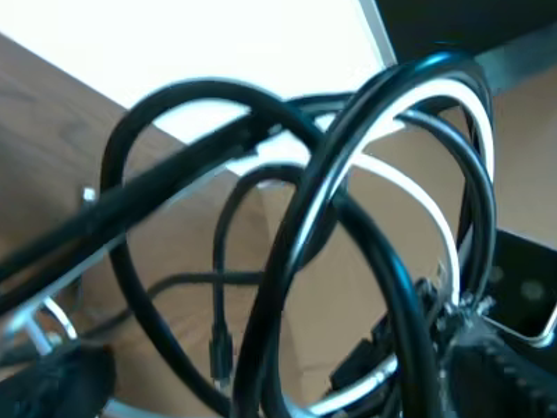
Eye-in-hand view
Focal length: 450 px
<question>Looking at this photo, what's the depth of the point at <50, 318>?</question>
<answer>43.7 cm</answer>
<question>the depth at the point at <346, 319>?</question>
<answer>90.5 cm</answer>
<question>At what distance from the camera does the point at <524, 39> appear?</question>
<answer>86.9 cm</answer>
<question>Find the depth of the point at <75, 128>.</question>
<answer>56.0 cm</answer>
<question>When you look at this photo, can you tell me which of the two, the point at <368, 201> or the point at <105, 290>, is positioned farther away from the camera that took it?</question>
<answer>The point at <368, 201></answer>
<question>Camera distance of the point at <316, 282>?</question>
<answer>94.6 cm</answer>
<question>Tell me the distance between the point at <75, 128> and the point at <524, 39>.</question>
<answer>82.7 cm</answer>
